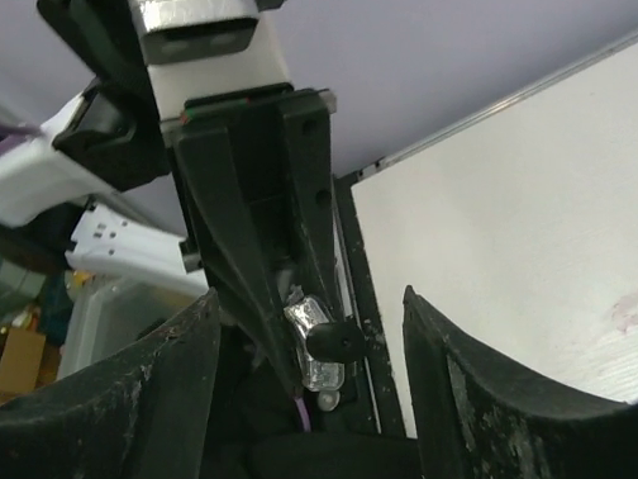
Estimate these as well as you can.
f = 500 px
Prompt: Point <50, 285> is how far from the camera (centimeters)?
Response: 224.9 cm.

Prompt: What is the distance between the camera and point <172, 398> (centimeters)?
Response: 10.2 cm.

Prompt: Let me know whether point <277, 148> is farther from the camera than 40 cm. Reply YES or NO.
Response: NO.

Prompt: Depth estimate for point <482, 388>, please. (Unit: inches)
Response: 3.0 in.

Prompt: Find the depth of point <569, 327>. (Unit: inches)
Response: 19.2 in.

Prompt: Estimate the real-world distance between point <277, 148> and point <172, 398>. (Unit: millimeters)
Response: 139 mm.

